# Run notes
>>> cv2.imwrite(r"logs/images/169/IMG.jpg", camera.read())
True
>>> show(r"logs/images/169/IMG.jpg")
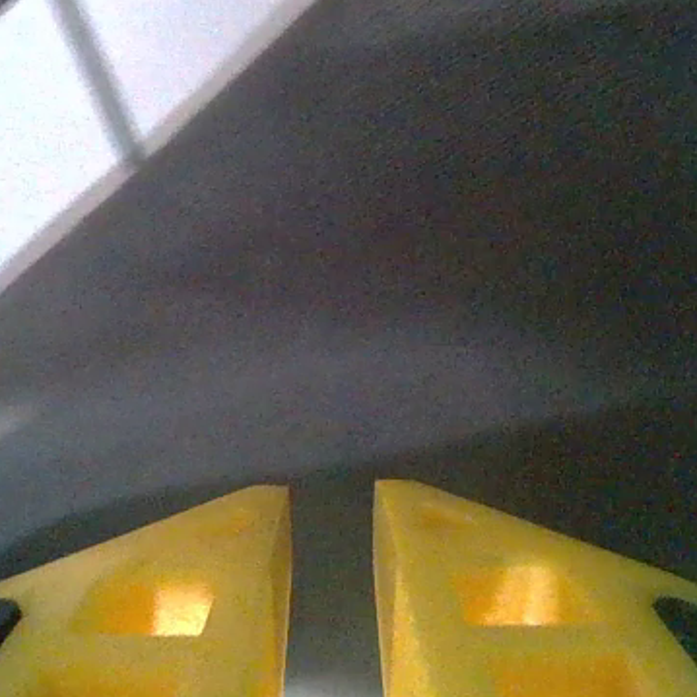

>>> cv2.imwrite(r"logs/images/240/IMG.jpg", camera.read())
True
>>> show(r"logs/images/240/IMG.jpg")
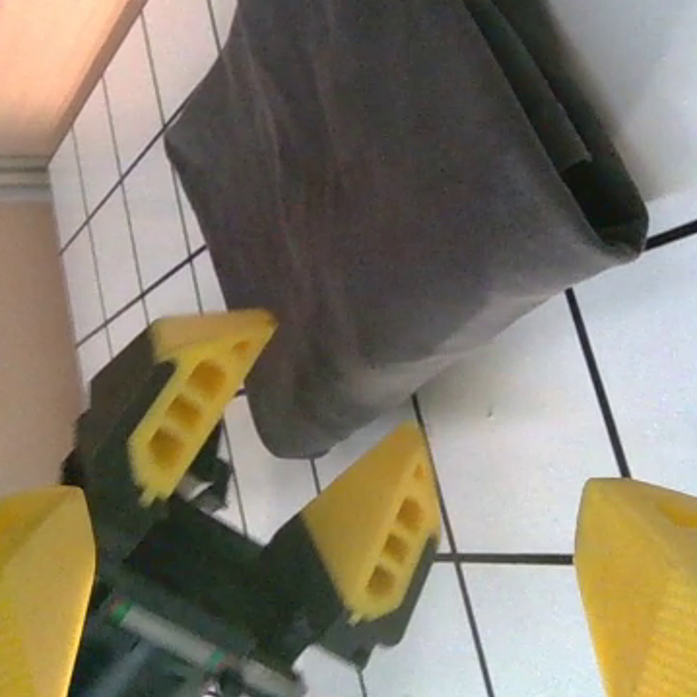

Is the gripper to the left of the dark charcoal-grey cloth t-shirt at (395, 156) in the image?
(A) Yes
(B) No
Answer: (A) Yes
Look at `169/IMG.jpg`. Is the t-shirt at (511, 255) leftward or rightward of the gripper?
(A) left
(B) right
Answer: (B) right
